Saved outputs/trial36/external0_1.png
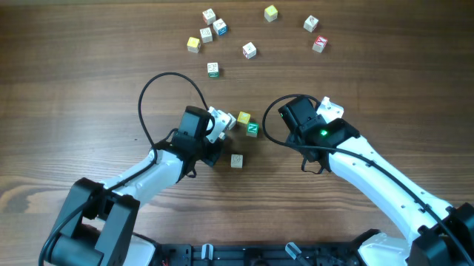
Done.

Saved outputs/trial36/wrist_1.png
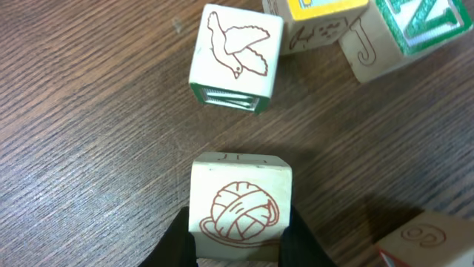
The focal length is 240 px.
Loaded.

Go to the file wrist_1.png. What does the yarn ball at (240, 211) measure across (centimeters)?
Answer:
Around 2.0 cm, I'd say.
